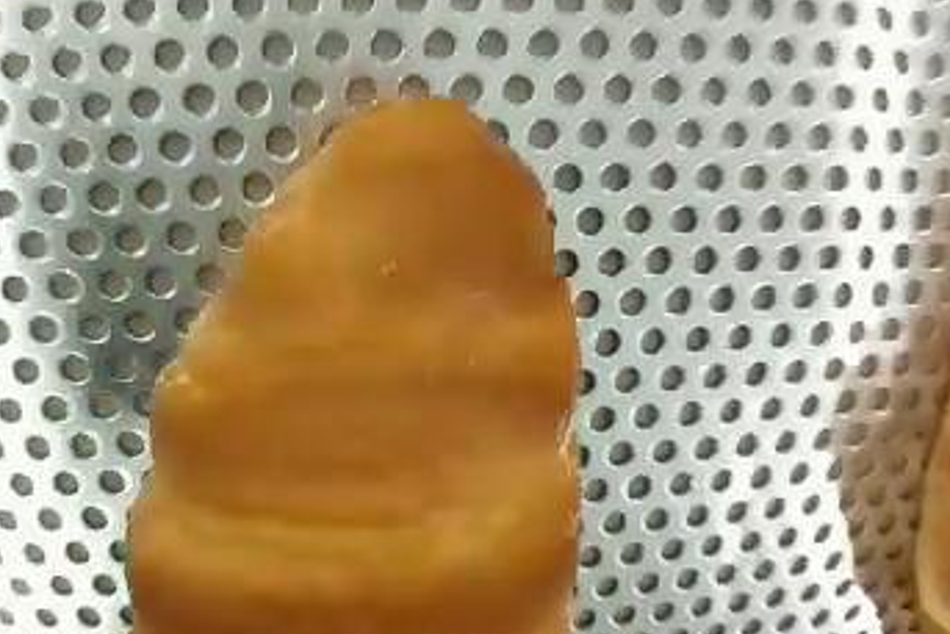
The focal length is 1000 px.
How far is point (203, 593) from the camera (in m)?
0.100
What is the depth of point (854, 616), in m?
0.189
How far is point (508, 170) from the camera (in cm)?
10.1
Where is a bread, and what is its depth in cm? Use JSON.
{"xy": [353, 549], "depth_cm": 9.7}
